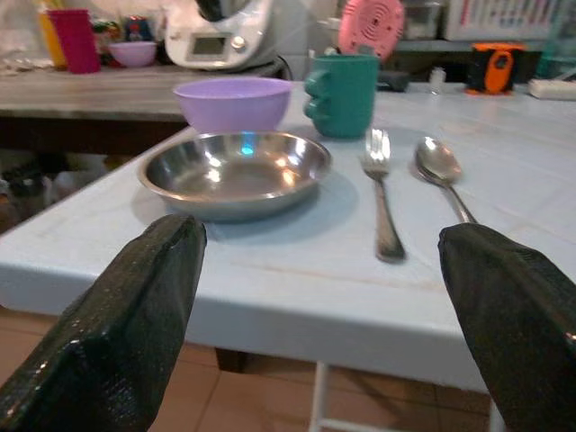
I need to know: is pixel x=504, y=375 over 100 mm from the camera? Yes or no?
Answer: No.
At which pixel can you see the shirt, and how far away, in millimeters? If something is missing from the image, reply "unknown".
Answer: unknown
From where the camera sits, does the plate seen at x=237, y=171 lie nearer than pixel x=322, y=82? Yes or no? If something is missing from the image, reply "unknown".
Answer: Yes.
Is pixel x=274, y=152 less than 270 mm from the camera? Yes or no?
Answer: No.
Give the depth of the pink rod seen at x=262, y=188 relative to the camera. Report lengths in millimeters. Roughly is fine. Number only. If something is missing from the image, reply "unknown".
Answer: unknown
